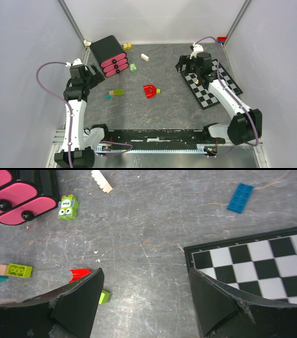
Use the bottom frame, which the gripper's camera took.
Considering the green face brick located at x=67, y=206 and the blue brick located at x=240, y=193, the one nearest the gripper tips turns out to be the blue brick.
